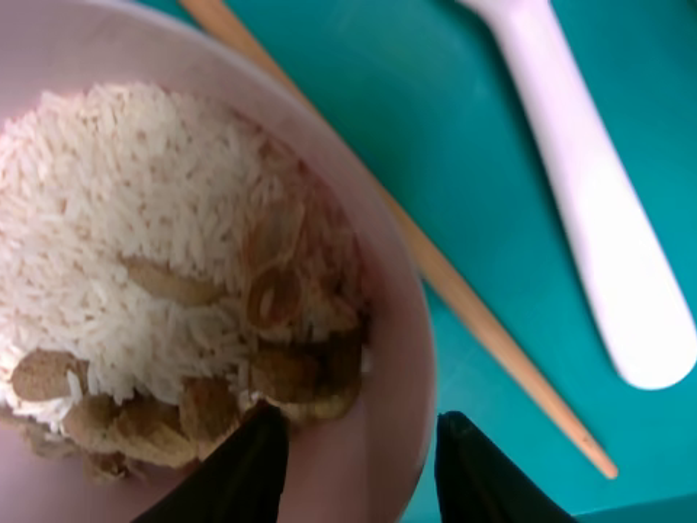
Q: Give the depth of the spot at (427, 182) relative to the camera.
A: 114 millimeters
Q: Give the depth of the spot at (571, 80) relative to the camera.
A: 103 millimeters
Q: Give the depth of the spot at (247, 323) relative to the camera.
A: 92 millimeters
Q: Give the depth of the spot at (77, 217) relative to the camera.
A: 93 millimeters
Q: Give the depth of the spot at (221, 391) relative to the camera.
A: 98 millimeters
